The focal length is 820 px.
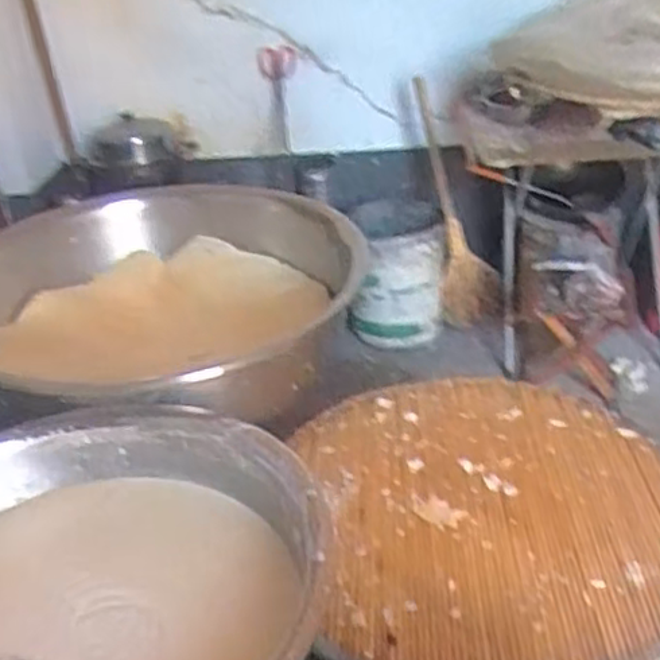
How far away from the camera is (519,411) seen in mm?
1258

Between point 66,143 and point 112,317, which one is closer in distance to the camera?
point 112,317

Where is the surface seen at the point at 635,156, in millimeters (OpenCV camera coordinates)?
(731, -414, 1963)

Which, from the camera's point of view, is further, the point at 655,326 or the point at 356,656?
the point at 655,326

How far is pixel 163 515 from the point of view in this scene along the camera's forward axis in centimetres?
100.3

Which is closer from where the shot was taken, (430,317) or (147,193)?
(147,193)

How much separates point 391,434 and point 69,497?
18.38 inches

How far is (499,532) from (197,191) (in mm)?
904

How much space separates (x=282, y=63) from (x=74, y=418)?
5.571 ft

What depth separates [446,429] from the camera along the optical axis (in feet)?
4.048

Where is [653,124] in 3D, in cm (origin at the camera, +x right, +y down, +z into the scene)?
(73.0, -46.2, 184.7)

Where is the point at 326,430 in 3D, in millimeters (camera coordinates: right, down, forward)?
(-5, 154, 1257)

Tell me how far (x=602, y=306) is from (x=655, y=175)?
1.520 feet

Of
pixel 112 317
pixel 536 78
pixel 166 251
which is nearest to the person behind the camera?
pixel 112 317

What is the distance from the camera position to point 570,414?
1.250 m

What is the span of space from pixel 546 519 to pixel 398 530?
19.2 cm

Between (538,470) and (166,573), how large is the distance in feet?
1.756

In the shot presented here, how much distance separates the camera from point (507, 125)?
2.173m

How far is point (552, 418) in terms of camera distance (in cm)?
123.7

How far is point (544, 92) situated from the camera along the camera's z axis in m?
2.058

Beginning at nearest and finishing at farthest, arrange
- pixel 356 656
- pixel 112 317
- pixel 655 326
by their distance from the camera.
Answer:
pixel 356 656, pixel 112 317, pixel 655 326

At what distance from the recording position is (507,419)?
4.077 ft

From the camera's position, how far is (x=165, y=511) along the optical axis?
3.308 feet
